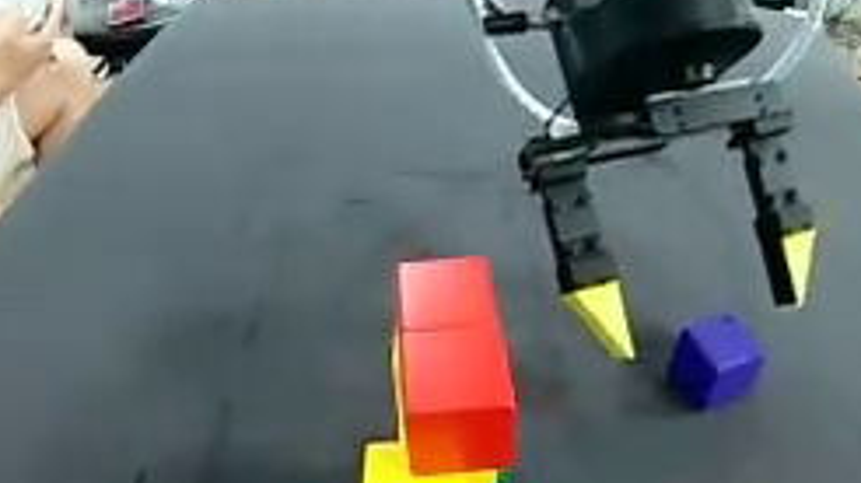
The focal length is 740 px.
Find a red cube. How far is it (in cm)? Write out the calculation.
Location: (456, 379)
Opposite edges: (452, 326), (464, 469)
Size in pixels = sqrt((464 - 452)**2 + (469 - 326)**2) = 144 px
Real size ~ 4.1 cm
Distance = focal length * real size / size in pixels = 740 * 4.1 / 144 = 21.1 cm
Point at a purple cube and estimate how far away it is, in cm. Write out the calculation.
Location: (722, 358)
Opposite edges: (670, 383), (755, 341)
Size in pixels = sqrt((755 - 670)**2 + (383 - 341)**2) = 95 px
Real size ~ 4.6 cm
Distance = focal length * real size / size in pixels = 740 * 4.6 / 95 = 35.8 cm
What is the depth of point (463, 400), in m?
0.194
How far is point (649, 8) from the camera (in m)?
0.269
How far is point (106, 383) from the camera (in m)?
0.341
